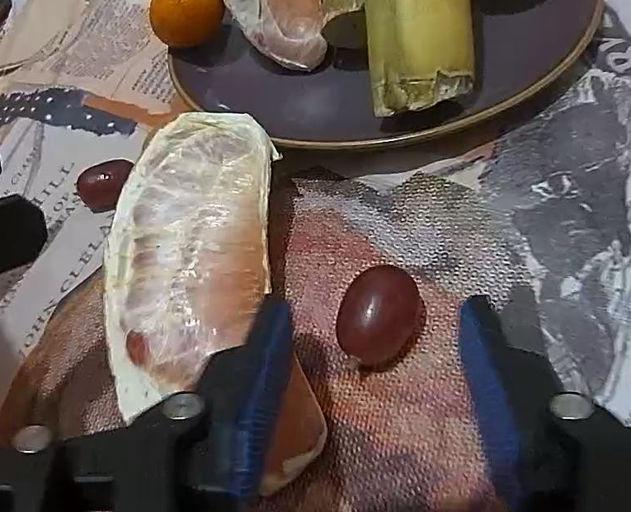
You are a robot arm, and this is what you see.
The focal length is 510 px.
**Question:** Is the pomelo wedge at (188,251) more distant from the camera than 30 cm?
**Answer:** No

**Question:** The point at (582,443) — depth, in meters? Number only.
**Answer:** 0.067

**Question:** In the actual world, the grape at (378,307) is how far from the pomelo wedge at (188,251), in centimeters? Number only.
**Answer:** 5.4

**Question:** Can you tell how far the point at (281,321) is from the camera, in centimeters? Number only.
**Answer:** 11.1

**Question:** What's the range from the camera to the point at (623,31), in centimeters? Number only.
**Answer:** 16.1

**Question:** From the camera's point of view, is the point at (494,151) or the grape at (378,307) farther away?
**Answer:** point at (494,151)

